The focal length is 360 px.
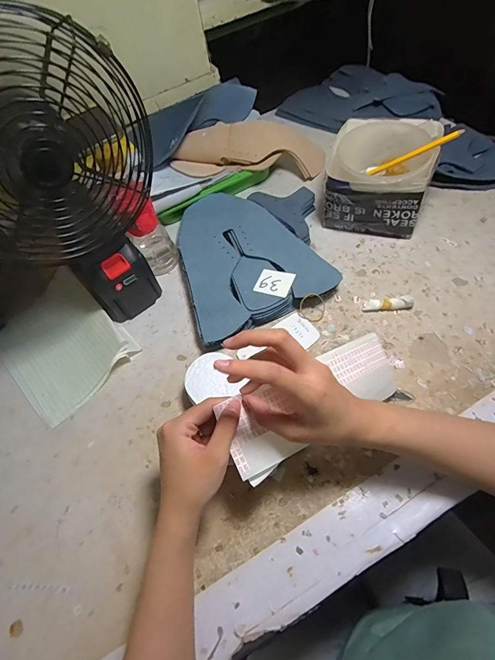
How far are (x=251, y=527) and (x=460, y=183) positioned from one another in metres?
0.566

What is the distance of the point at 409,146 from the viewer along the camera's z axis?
522 millimetres

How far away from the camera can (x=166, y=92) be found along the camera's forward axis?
2.032ft

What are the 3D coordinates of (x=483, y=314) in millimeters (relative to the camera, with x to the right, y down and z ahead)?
(295, -20, 449)

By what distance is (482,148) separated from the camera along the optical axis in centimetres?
59.5

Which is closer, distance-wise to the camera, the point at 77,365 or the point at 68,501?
the point at 68,501

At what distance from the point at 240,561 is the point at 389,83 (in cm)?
80.3

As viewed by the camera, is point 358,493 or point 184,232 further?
point 184,232

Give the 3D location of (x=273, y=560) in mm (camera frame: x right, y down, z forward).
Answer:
(25, 221, 345)

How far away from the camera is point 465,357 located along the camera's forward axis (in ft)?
1.385

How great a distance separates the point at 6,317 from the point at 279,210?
44.9 centimetres

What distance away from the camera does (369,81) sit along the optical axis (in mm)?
701

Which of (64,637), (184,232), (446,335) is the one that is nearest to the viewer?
(64,637)

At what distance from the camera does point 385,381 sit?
0.399 metres

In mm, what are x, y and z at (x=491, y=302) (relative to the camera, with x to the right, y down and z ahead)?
(309, -35, 455)

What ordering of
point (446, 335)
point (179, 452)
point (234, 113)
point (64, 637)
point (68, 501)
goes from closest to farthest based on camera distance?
point (179, 452), point (64, 637), point (68, 501), point (446, 335), point (234, 113)

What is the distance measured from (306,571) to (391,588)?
0.253m

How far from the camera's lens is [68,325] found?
511 millimetres

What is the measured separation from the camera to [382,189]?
1.496 ft

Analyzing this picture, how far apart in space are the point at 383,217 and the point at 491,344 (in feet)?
0.699

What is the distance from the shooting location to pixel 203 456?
29.4 cm

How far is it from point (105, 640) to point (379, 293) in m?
0.481
